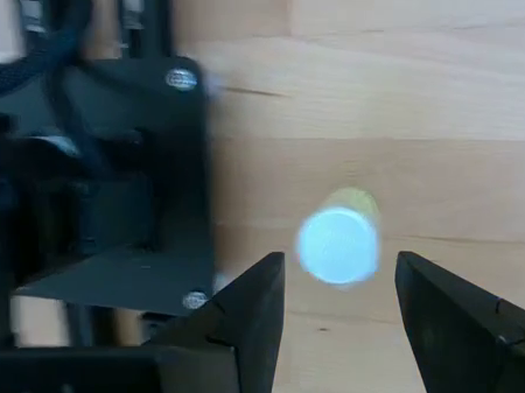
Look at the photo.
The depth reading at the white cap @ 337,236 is 0.129 m.
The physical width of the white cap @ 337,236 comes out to 0.028 m.
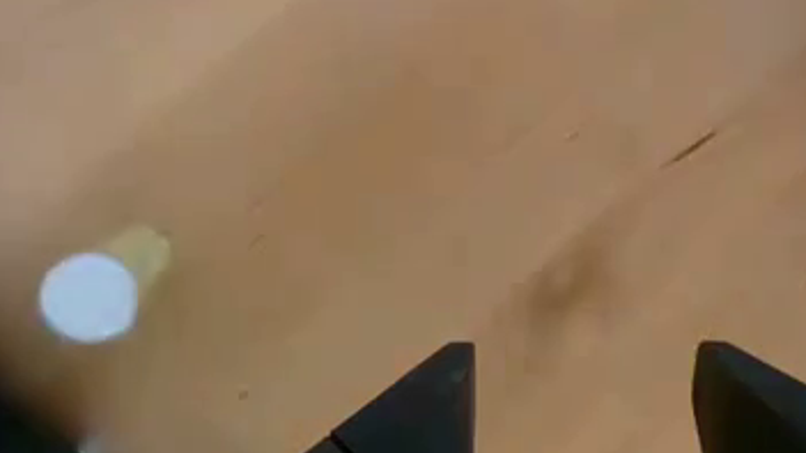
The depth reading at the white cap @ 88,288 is 0.224 m.
